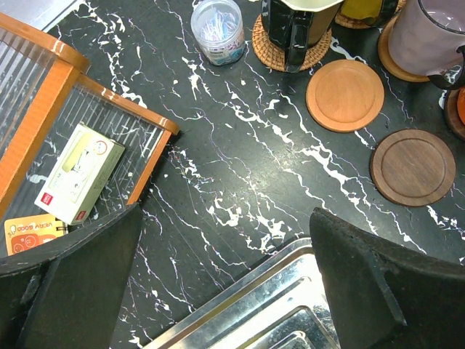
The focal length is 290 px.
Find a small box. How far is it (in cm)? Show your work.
Location: (88, 160)
Endpoints: (56, 217), (101, 135)
Size in pixels = √((101 − 56)² + (217 − 135)²) = 94 px
Real size ≈ 11.0 cm
Depth = focal length × real size ÷ size in pixels = 290 × 11.0 ÷ 94 = 33.9 cm
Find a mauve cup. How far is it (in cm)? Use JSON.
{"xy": [426, 39], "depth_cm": 27.0}
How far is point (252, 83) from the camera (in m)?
0.365
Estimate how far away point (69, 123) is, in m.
0.391
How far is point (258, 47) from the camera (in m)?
0.363
